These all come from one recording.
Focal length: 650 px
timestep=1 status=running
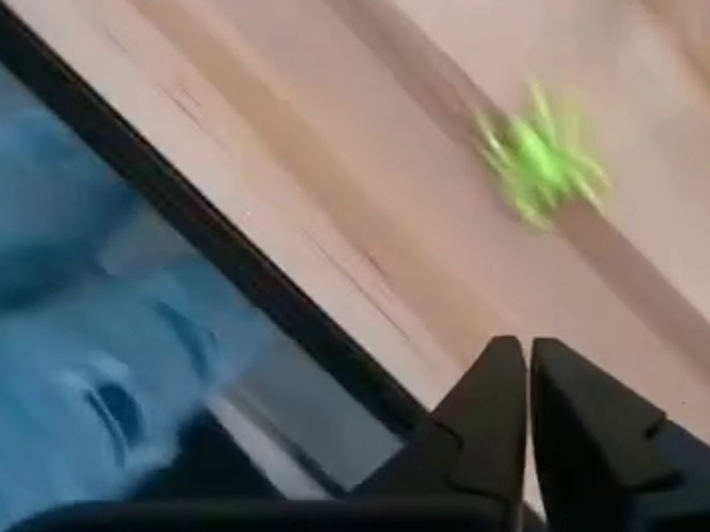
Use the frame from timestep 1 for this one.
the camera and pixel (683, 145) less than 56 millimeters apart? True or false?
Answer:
False
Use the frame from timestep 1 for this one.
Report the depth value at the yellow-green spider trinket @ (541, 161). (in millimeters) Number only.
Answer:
144
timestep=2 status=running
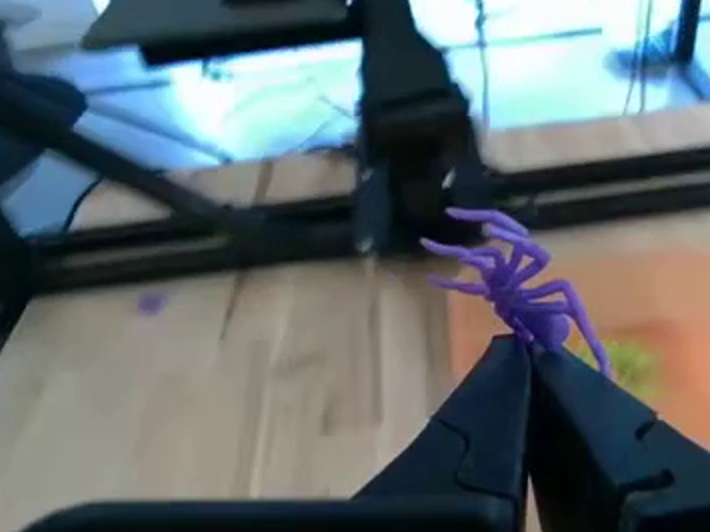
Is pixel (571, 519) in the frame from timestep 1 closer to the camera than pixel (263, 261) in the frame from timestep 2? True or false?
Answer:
True
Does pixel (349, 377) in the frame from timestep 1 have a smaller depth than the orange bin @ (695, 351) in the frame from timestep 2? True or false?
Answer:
True
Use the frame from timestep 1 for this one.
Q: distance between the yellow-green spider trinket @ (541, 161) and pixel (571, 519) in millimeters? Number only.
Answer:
90
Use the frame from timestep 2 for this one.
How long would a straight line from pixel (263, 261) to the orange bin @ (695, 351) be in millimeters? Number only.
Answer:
369
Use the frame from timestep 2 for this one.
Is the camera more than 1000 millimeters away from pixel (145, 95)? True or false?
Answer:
True
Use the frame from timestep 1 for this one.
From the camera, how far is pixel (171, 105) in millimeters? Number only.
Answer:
197
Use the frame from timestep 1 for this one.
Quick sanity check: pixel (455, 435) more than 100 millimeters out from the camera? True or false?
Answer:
False
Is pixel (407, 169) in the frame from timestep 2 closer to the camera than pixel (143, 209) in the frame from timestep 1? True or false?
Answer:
False
